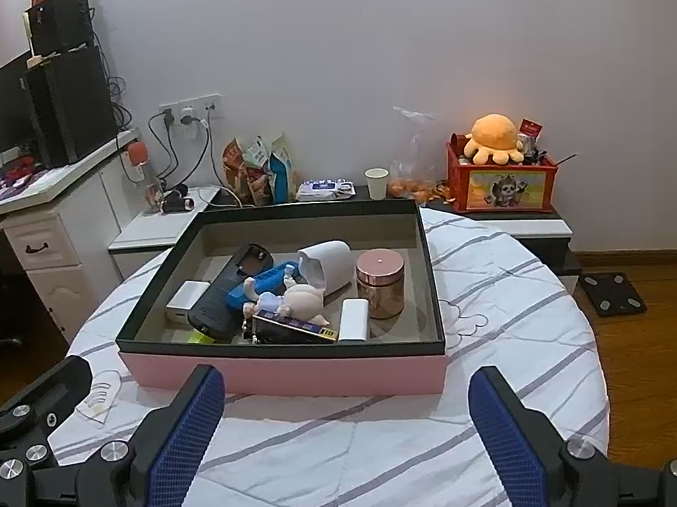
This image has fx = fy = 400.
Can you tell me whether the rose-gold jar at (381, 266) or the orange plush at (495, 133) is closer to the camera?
rose-gold jar
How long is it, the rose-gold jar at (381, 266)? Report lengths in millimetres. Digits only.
68
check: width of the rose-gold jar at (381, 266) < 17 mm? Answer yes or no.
No
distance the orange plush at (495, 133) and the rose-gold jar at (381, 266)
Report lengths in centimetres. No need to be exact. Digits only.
92
